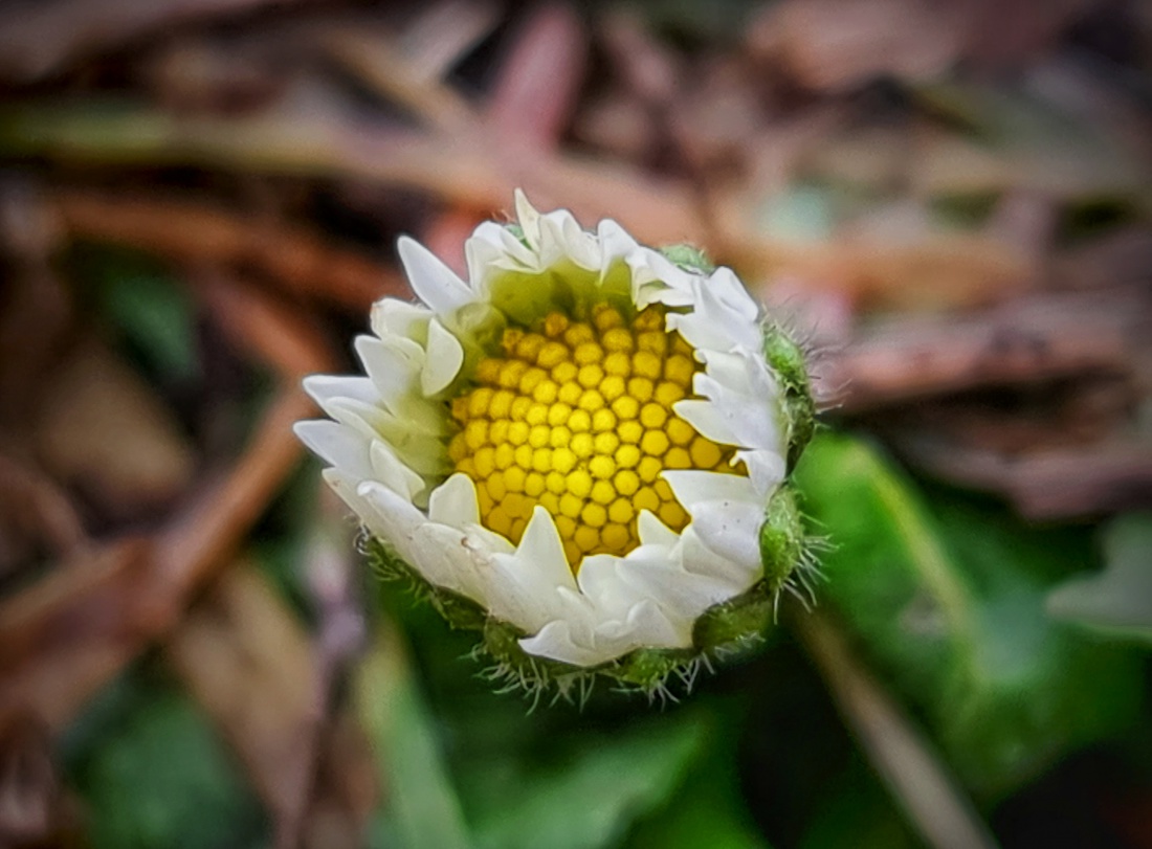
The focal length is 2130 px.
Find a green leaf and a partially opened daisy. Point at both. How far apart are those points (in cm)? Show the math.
Green leaf: at (964, 618), depth ≈ 6.4 cm
Partially opened daisy: at (576, 449), depth ≈ 5.2 cm
Difference across the image ≈ 1.3 cm
Depth difference = 6.4 - 5.2 = 1.2 cm
Straight-line distance = √(difference across the image² + depth difference²) = √(1.3² + 1.2²) = 1.8 cm
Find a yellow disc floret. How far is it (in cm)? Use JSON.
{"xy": [582, 428], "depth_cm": 5.2}
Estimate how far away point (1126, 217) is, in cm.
7.1
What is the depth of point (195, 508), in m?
0.071
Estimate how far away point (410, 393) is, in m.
0.053
